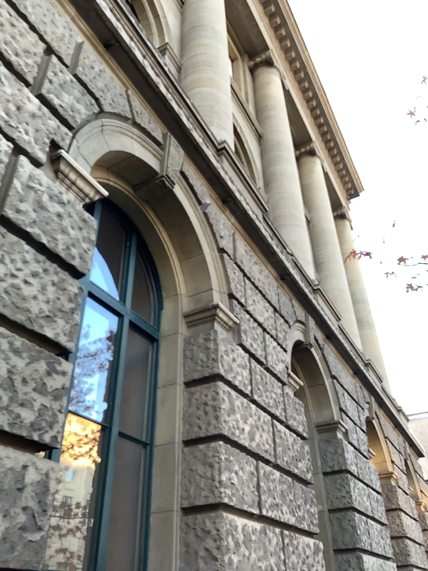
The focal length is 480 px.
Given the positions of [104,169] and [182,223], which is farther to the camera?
[182,223]

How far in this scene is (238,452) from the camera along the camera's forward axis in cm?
409

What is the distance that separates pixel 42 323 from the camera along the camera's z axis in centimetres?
243

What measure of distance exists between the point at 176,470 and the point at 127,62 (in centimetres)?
346

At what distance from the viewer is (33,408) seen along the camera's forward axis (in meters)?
2.22

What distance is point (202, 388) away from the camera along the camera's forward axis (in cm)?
409

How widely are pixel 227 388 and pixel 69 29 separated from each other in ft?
10.5

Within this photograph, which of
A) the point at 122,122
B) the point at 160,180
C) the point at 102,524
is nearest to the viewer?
the point at 102,524

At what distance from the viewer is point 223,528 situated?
3.65m

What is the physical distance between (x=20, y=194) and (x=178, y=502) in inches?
99.7

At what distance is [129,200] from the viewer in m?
4.50

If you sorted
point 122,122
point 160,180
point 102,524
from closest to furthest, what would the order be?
point 102,524 < point 122,122 < point 160,180

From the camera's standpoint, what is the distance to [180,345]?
444cm

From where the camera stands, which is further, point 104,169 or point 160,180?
point 160,180

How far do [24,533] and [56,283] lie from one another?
47.6 inches

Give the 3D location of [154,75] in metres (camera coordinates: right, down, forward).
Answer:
(-0.56, -1.91, 4.49)

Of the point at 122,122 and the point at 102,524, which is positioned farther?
the point at 122,122

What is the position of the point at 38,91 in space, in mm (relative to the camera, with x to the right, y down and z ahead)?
(-1108, -1190, 3020)

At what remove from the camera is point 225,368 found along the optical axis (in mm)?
4426

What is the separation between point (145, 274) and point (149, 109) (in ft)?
5.07

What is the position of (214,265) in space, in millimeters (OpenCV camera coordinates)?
(9, -147, 4910)

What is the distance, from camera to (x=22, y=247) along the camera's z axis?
247 cm

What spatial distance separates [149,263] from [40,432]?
8.93 feet
